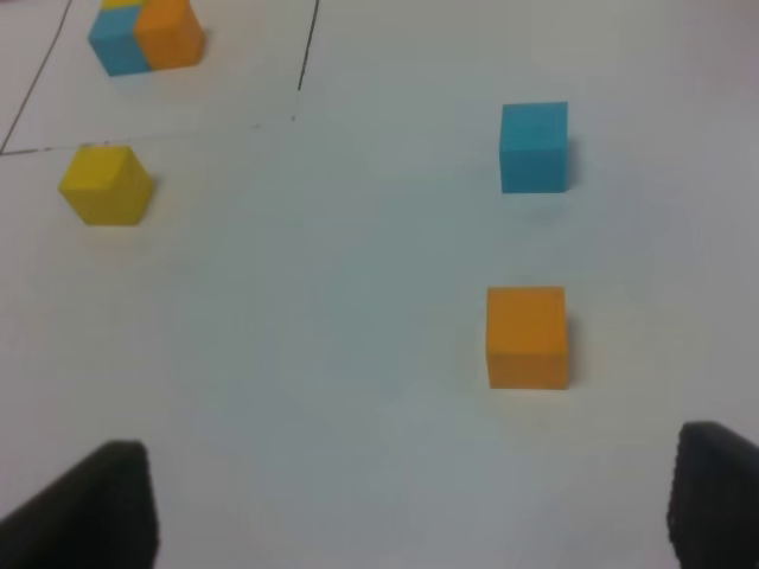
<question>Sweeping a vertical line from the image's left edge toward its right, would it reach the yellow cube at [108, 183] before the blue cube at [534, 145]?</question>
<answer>yes</answer>
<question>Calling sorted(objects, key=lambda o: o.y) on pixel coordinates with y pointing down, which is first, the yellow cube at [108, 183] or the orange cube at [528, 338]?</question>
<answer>the yellow cube</answer>
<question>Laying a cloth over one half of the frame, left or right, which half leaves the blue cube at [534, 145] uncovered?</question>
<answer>left</answer>
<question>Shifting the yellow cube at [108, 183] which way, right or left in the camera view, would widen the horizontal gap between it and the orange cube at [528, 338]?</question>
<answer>left</answer>
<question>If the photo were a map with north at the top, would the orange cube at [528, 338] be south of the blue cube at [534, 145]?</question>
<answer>yes</answer>
